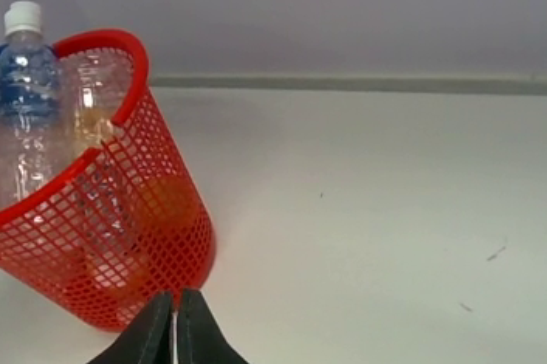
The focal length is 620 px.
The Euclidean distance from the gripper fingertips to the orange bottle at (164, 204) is 40 centimetres.
